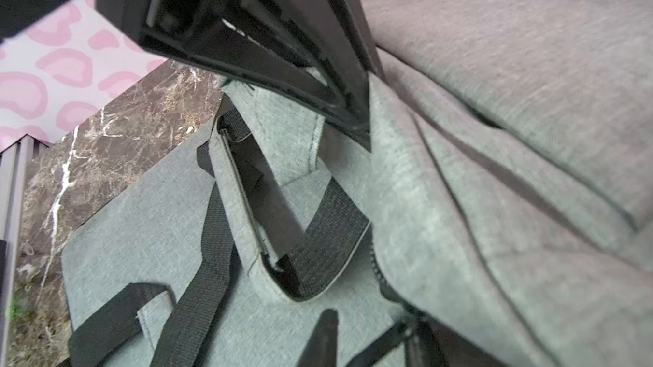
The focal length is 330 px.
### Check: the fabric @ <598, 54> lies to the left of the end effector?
No.

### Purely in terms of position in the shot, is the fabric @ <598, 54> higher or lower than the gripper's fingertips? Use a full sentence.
In the shot, the fabric @ <598, 54> appears higher than the gripper's fingertips.

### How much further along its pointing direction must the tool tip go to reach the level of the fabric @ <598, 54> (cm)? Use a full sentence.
The gripper's remaining advance to be level with the fabric @ <598, 54> is 4.6 cm.

